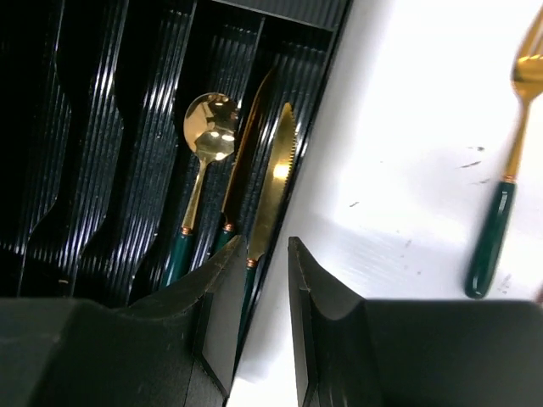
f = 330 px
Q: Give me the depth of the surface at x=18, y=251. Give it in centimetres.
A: 26.6cm
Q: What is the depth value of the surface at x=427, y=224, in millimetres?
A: 229mm
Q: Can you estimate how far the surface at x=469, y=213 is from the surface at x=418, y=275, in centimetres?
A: 5.5cm
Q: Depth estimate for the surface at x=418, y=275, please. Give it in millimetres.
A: 235mm
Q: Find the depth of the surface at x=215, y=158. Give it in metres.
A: 0.230m
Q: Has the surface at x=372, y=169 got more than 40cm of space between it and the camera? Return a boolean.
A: false
